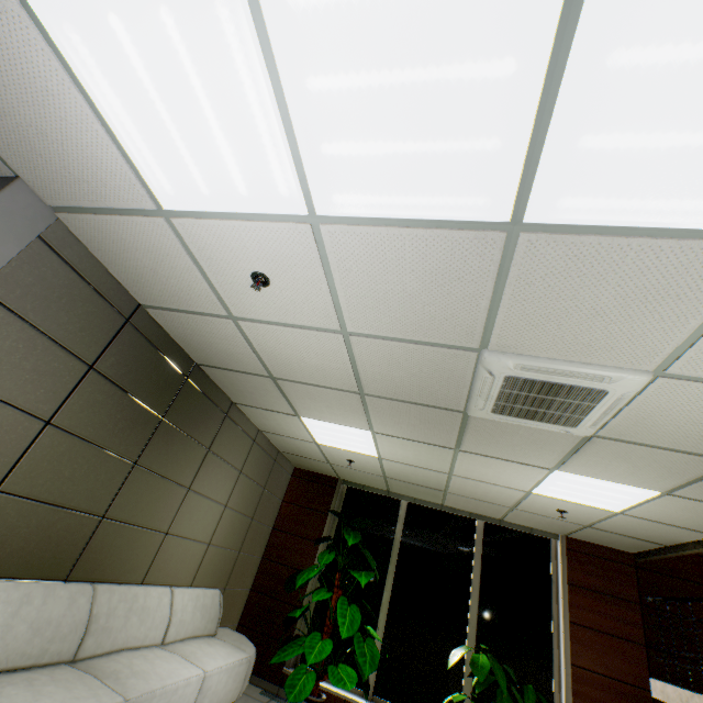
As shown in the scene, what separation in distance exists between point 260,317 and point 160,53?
1.71 metres

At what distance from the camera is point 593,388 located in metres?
2.33

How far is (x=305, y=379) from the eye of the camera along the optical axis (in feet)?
11.8

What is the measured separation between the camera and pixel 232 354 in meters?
3.58

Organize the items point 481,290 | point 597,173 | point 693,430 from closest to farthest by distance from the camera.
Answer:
point 597,173 < point 481,290 < point 693,430

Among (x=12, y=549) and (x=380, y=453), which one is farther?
(x=380, y=453)

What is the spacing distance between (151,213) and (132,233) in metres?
0.31

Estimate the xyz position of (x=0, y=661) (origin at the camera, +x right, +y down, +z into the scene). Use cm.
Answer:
(-231, 204, 231)

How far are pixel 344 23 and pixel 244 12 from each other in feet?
1.19

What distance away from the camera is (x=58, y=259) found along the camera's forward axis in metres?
2.55

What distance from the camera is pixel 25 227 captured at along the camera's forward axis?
7.58 ft

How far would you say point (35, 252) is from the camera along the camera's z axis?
94.8 inches

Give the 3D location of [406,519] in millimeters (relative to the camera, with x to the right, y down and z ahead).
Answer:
(1041, 3142, 6594)

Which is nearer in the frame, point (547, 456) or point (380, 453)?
point (547, 456)

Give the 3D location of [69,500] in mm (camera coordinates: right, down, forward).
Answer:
(-2306, 1218, 2877)

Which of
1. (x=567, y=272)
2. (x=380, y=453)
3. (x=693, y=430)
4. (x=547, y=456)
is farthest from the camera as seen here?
(x=380, y=453)

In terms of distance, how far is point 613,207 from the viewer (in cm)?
142

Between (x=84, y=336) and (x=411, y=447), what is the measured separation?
355 centimetres

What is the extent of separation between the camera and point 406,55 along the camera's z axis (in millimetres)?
1201

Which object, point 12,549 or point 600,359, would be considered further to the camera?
point 12,549

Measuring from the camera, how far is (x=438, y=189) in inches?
61.4

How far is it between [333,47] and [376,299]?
4.24 feet

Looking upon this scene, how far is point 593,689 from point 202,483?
606 centimetres
